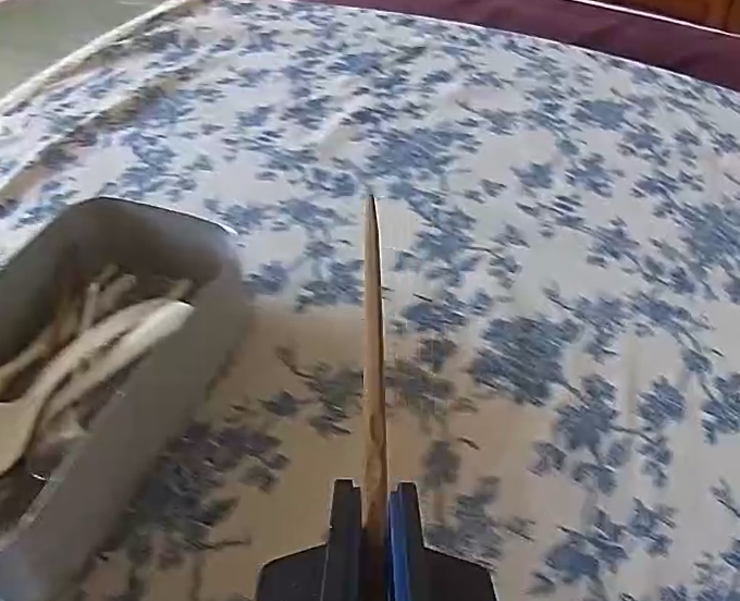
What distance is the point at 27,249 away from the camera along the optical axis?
13.22 inches

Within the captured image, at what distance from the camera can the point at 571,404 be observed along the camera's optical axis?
0.32 metres

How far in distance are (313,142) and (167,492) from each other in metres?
0.31

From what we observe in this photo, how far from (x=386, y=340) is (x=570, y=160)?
238mm

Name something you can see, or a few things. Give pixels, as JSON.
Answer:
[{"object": "chopstick", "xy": [373, 346]}]

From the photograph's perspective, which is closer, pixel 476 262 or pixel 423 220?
pixel 476 262

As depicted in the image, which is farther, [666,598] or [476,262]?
[476,262]

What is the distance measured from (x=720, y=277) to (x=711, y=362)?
0.258 feet

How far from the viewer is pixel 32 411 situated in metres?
0.29

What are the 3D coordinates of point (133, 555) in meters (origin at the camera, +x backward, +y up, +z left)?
(-0.263, -0.109, 0.103)

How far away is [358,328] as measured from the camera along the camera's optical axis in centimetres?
36.2

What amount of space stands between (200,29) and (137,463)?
0.55m

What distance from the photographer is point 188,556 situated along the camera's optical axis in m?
0.26

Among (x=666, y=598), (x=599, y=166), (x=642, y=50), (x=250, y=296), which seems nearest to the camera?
(x=666, y=598)

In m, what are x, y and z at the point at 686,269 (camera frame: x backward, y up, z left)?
(-0.396, 0.022, -0.202)

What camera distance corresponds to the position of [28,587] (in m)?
0.23

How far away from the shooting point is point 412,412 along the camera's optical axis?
0.32 m

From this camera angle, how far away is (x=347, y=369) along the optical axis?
13.44 inches
